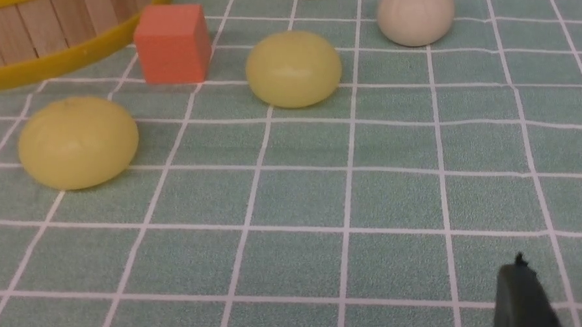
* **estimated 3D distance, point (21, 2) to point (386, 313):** 272 mm
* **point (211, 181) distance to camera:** 311 mm
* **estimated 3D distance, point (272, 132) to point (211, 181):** 47 mm
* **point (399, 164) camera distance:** 307 mm
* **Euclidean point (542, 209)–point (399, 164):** 75 mm
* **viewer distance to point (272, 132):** 335 mm
